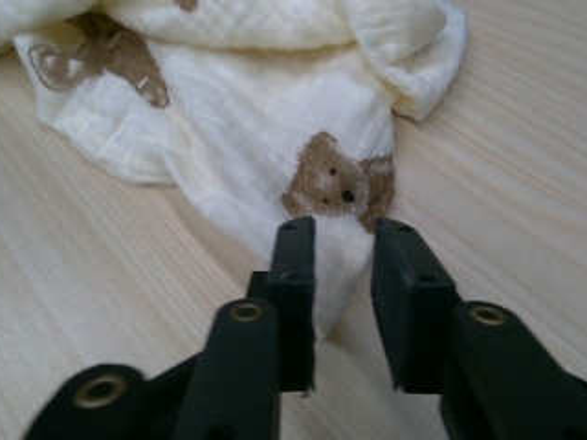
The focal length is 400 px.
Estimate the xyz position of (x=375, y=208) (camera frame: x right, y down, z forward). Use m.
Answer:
(0.028, -0.004, 0.136)

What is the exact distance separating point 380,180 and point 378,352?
0.191ft

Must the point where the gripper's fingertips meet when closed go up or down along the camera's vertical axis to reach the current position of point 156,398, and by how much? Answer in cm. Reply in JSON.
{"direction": "down", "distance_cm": 2.1}

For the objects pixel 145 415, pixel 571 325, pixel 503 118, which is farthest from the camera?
pixel 503 118

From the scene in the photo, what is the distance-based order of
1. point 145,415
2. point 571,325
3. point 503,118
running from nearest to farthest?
1. point 145,415
2. point 571,325
3. point 503,118

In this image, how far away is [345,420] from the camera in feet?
0.390

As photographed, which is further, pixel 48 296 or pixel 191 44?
pixel 191 44

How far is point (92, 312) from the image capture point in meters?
0.138

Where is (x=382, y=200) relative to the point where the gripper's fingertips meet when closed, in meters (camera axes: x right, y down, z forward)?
(0.020, -0.013, 0.028)

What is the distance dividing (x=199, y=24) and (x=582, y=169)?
168mm

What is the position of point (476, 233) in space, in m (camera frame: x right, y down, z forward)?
(0.068, 0.005, 0.146)

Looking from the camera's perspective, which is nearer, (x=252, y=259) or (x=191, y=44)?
(x=252, y=259)

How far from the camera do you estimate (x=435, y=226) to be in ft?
0.488

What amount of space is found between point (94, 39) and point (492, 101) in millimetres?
183

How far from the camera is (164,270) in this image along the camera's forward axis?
5.69 inches

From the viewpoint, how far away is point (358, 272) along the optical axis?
0.398 ft

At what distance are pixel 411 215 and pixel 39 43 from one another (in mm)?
176

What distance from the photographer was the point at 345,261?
0.394 feet

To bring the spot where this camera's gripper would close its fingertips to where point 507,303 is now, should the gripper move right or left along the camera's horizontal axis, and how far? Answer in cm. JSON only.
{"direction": "right", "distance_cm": 6.1}

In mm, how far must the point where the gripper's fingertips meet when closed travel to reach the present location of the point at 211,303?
52

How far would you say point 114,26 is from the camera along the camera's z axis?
18.3cm

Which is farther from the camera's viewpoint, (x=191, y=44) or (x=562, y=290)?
(x=191, y=44)

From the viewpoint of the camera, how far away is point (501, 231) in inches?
5.77

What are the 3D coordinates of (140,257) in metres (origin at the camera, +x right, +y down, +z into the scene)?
(-0.056, 0.014, 0.147)

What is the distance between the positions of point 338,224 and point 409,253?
4.6 centimetres

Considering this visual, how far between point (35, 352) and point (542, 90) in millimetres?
229

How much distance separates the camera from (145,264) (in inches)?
5.74
